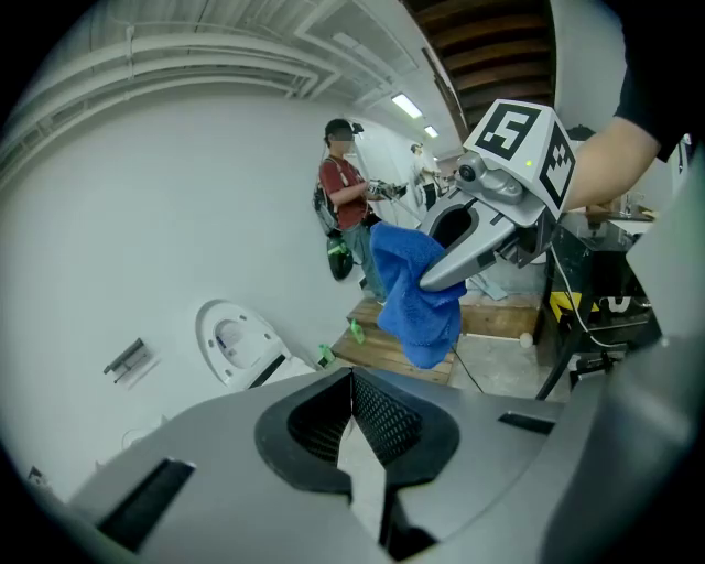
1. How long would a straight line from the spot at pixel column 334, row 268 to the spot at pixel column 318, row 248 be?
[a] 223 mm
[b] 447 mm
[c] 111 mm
[a] 223 mm
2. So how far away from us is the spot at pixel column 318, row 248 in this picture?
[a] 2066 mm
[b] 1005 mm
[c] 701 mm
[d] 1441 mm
[d] 1441 mm
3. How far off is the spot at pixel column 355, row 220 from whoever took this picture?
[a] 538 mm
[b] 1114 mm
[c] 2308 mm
[b] 1114 mm
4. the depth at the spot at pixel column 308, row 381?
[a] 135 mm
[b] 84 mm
[b] 84 mm
